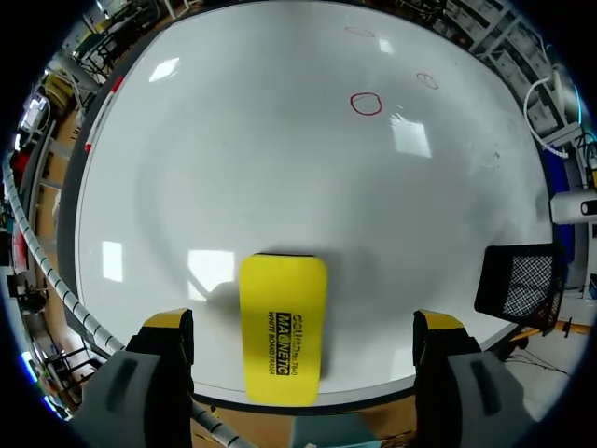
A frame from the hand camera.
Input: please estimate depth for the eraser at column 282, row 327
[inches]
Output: 3.9 in.
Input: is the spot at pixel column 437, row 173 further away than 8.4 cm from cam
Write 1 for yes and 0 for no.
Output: 1
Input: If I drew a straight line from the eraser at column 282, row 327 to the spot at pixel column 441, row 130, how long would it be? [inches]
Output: 9.0 in.
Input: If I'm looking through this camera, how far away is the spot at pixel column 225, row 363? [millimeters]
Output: 121 mm.
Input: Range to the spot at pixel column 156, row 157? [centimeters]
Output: 13.3 cm.
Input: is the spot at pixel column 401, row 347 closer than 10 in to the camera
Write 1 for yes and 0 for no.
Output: 1
